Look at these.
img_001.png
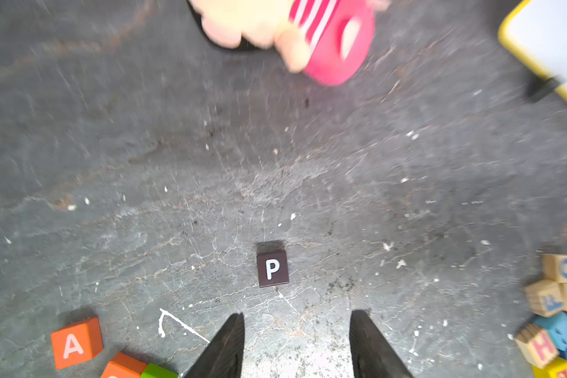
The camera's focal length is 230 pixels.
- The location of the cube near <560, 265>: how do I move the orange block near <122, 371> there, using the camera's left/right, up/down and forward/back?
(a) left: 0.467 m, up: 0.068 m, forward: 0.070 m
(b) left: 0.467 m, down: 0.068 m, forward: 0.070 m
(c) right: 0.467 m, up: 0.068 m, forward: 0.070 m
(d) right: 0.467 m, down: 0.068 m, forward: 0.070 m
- c
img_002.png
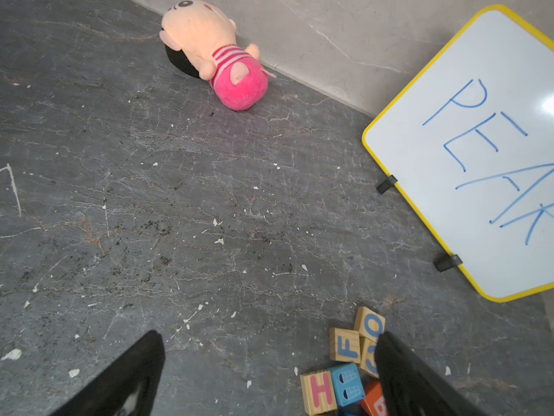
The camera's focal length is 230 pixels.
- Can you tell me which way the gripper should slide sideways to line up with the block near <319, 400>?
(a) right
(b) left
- a
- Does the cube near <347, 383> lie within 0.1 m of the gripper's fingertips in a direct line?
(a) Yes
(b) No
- b
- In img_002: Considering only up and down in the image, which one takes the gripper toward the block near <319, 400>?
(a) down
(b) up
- a
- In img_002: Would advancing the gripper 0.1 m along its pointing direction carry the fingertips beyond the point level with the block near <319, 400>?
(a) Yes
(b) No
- a
